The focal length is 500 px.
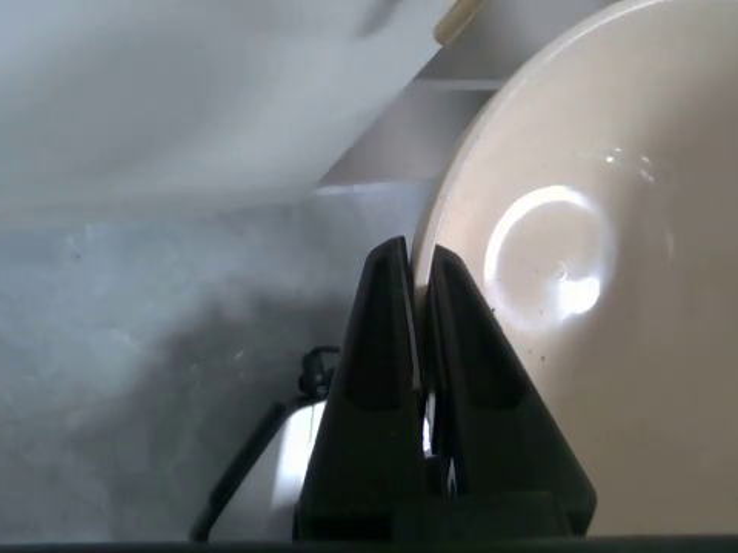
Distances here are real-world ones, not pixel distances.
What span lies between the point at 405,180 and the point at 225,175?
0.28 m

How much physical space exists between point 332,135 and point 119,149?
0.17 metres

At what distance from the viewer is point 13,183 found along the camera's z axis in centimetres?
40.4

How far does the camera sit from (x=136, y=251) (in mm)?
699

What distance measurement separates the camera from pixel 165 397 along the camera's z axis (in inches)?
27.38

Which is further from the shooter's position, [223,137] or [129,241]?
[129,241]

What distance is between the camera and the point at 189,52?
10.49 inches

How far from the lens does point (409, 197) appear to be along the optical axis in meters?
0.87

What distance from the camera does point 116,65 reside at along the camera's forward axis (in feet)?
0.87

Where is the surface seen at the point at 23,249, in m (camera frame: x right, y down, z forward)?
(-0.447, -0.035, 0.648)

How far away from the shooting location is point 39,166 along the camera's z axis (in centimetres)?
38.2

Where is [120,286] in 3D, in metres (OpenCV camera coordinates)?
(-0.341, 0.014, 0.687)

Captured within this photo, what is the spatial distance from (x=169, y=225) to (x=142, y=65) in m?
0.48

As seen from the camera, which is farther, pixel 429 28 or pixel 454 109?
pixel 454 109

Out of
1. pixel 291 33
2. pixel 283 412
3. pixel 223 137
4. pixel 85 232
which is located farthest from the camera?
pixel 85 232

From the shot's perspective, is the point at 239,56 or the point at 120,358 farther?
the point at 120,358

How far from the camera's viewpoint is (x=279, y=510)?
510 mm

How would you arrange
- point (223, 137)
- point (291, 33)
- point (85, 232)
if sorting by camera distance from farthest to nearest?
point (85, 232) → point (223, 137) → point (291, 33)

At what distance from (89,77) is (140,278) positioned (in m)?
0.47

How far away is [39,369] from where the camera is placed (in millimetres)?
643

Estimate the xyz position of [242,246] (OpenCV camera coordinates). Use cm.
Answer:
(-19.0, -4.5, 75.4)

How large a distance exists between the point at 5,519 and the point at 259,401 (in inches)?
13.28

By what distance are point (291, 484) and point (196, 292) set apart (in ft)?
1.08
